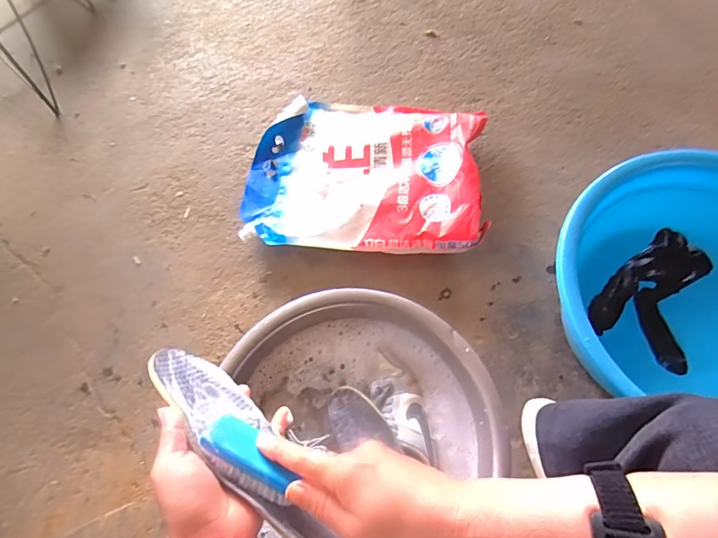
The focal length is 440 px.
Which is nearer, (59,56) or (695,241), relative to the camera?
(695,241)

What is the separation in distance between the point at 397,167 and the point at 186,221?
43.7cm

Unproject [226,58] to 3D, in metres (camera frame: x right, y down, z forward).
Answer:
(-0.318, -0.505, 1.068)

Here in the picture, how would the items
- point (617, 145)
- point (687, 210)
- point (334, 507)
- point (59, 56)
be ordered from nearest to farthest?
point (334, 507) < point (687, 210) < point (617, 145) < point (59, 56)

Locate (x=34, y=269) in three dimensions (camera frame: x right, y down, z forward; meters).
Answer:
(-0.633, 0.001, 0.869)

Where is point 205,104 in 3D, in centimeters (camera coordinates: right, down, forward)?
(-34.9, -37.6, 101.5)

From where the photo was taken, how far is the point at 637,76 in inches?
41.70

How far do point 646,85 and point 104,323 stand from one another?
4.203 ft

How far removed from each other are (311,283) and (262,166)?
0.274 metres

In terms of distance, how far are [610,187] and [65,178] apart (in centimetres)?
105.5

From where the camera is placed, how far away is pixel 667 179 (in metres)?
0.732

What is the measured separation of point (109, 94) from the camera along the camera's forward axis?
1.033 m

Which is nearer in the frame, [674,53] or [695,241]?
[695,241]

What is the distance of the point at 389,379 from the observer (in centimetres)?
68.9

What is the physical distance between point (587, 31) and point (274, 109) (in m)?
0.800

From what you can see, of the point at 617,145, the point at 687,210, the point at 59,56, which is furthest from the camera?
the point at 59,56

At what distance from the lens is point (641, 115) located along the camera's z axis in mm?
1011

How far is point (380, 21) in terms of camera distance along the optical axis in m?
1.117

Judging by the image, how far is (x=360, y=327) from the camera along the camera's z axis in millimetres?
726

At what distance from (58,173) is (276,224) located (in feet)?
1.698

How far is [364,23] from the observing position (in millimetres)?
1114

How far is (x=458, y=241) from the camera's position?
31.07 inches

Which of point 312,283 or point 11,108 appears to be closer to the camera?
point 312,283
